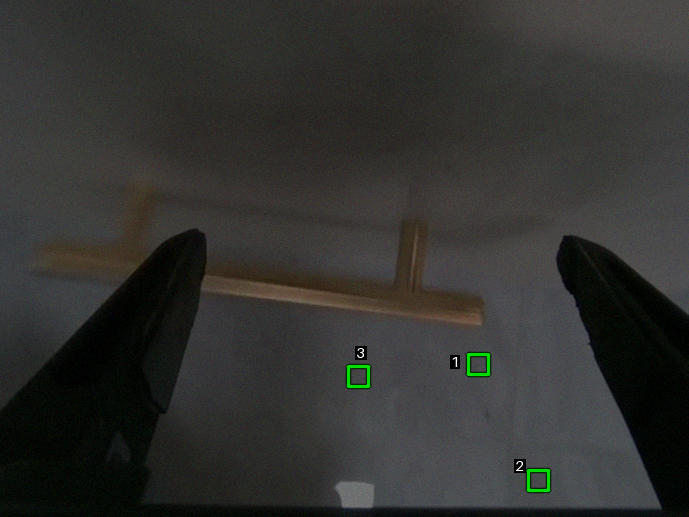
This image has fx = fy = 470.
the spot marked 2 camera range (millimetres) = 579
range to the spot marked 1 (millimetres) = 585
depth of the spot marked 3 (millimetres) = 565
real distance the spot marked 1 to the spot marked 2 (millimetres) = 163
